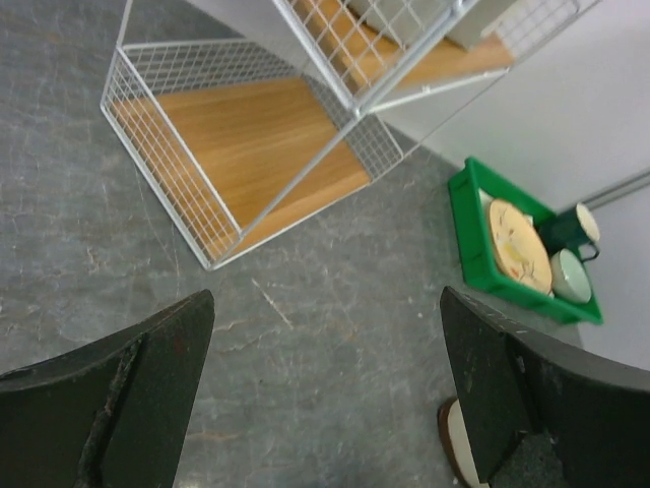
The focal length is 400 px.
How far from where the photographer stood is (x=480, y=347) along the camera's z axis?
0.328 ft

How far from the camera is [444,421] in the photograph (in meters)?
0.488

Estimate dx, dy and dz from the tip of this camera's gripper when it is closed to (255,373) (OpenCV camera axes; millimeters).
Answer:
(-70, 104, 229)

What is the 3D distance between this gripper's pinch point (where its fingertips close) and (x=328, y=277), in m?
0.334

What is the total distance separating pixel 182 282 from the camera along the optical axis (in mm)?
372

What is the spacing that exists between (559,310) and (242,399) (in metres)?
0.636

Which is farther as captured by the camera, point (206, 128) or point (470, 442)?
point (206, 128)

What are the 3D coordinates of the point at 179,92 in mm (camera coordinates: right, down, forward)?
(-171, -173, 446)

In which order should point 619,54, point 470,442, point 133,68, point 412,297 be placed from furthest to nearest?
point 619,54 > point 412,297 > point 133,68 > point 470,442

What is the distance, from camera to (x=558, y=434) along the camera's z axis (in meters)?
0.063

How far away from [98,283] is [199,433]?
0.496 feet

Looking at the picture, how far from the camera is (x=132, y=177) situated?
15.11 inches

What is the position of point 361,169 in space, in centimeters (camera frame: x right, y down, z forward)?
(4.5, -11.2, 58.7)

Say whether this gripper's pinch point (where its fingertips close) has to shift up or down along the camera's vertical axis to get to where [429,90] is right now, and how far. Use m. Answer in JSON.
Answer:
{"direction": "up", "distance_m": 0.132}

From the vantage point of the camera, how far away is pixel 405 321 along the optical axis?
0.530 metres

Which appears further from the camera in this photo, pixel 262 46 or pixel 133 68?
pixel 262 46

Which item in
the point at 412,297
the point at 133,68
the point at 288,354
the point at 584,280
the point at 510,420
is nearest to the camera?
the point at 510,420

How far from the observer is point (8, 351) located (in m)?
0.278

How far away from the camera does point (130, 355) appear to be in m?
0.096

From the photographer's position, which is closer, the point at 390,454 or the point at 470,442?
the point at 470,442

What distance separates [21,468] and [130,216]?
1.100 ft

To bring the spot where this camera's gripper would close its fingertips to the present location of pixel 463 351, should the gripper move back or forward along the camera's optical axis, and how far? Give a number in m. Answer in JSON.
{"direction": "back", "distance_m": 0.033}

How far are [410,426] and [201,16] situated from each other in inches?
23.29

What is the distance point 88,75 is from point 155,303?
247 millimetres

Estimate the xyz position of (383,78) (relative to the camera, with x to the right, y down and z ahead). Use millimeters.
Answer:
(26, -84, 199)

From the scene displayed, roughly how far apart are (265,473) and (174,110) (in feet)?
1.230

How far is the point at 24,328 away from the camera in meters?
0.288
